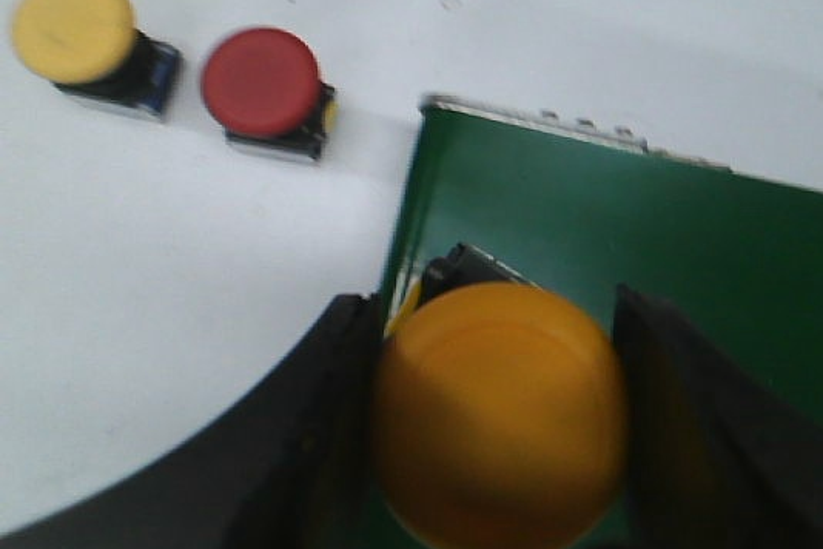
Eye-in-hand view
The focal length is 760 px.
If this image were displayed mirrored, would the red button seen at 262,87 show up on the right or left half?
Right
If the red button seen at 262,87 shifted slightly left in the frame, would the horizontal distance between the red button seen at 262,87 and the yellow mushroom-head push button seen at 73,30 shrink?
Yes
